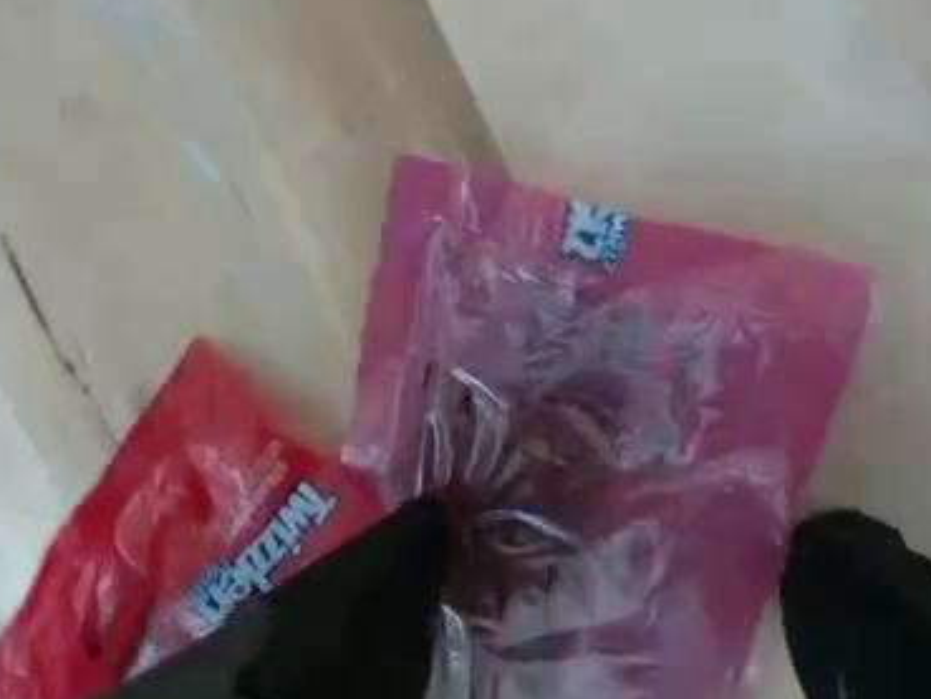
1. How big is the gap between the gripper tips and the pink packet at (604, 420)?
From the end effector fingertips to the pink packet at (604, 420) it is 2.2 centimetres.
